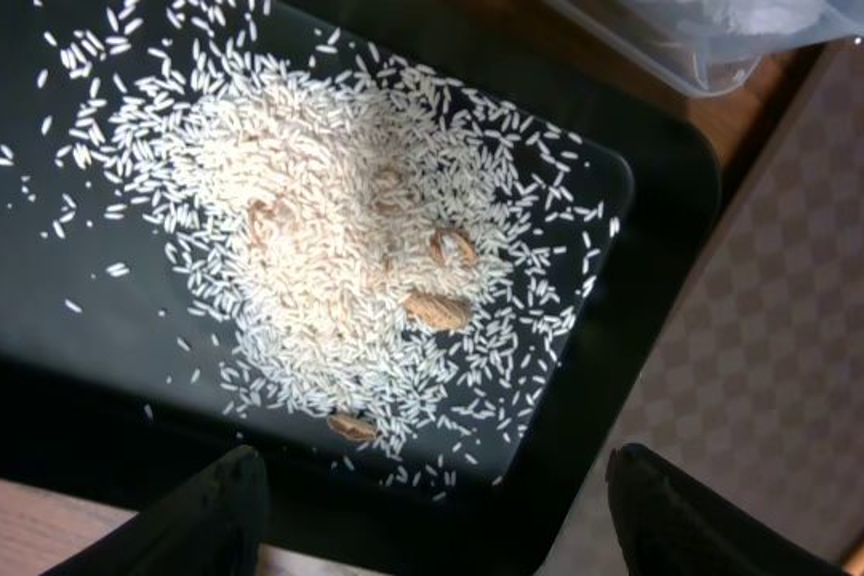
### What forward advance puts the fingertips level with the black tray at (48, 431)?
Looking down the gripper's axis, the fingertips are behind the black tray at (48, 431) by 7.2 centimeters.

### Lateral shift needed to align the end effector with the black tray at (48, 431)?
The lateral offset of the black tray at (48, 431) from the gripper fingertips is 13.8 centimeters to the left.

